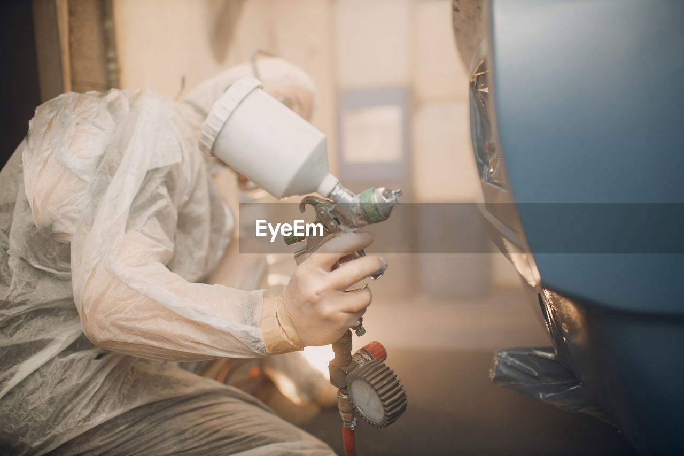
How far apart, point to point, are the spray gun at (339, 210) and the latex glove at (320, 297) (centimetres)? 8.8 cm
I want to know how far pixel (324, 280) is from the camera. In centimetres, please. 47.4 cm
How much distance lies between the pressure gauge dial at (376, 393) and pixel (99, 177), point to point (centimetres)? 39.2 cm
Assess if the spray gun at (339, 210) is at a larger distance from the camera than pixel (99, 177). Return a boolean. false
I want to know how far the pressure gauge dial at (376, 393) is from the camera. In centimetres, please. 47.5 cm
